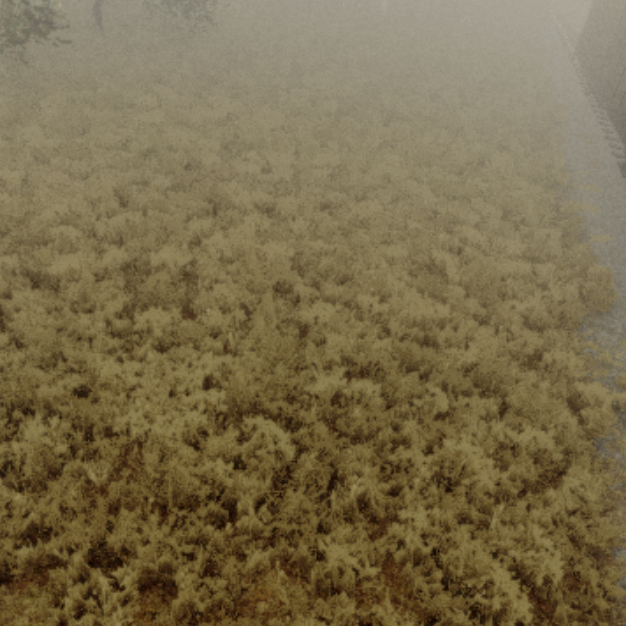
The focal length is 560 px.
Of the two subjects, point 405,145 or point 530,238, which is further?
point 405,145

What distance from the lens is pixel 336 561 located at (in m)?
5.85

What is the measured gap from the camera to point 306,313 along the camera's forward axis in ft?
30.0

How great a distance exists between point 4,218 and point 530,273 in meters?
10.4

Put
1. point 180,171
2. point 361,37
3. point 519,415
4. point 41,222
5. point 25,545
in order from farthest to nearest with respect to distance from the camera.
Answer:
point 361,37 → point 180,171 → point 41,222 → point 519,415 → point 25,545

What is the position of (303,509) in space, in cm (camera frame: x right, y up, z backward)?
(-10, -218, -654)

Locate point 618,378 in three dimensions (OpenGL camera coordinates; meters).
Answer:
(4.76, -0.99, -8.76)

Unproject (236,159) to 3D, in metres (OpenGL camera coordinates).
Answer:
(-1.91, 3.91, -13.92)

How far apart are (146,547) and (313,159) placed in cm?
1135

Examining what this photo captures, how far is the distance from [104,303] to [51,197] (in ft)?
12.9

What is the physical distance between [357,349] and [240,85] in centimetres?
1454

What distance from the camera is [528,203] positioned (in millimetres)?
14476

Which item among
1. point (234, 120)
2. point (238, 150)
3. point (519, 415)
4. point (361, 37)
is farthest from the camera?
point (361, 37)

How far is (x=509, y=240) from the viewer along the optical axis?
12152 mm

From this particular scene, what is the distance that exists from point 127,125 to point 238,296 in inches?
340

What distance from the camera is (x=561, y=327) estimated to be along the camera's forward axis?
10.4 metres

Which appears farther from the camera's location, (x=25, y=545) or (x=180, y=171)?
(x=180, y=171)

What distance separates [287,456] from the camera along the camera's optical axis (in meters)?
6.95

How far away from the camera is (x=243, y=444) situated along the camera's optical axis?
270 inches

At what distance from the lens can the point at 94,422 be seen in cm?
695

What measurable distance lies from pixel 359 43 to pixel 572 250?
21159 mm

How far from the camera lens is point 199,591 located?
5.85m

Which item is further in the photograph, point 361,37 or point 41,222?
point 361,37
